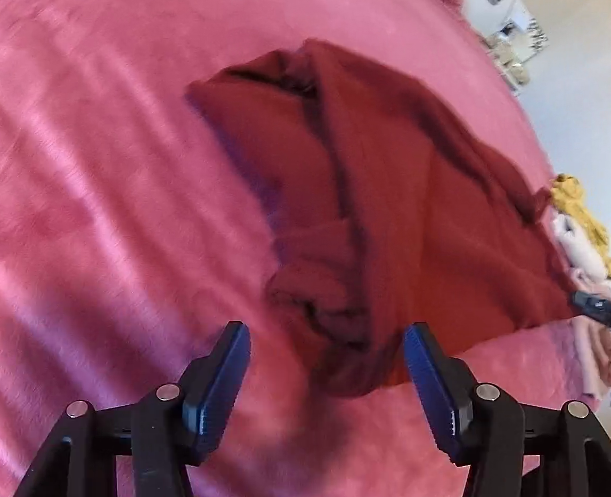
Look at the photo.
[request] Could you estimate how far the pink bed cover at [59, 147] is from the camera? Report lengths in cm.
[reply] approximately 9.5 cm
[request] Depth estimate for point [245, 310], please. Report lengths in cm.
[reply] approximately 12.5 cm
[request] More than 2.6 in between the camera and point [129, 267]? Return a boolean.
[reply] true
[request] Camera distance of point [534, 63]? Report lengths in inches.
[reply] approximately 59.5 in
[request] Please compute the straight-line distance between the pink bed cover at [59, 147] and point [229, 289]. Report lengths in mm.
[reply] approximately 89 mm
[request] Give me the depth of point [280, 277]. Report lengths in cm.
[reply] approximately 13.3 cm
